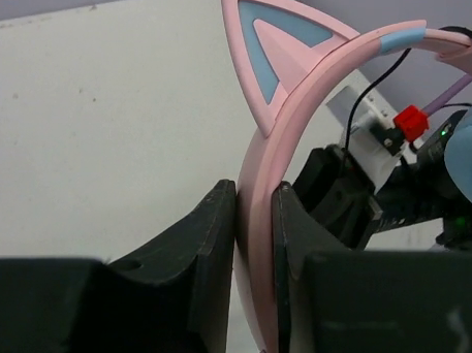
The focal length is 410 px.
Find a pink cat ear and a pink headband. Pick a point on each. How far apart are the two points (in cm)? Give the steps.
Pink cat ear: pixel (279, 38), depth ~ 14.3 cm
Pink headband: pixel (309, 71), depth ~ 14.3 cm
Gap across the image ~ 1.6 cm
Depth gap = 14.3 - 14.3 = 0.0 cm
Distance = sqrt(gap across the image**2 + depth gap**2) = sqrt(1.6**2 + 0.0**2) = 1.6 cm
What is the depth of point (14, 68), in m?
0.615
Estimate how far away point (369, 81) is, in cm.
88.6
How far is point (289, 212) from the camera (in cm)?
10.8
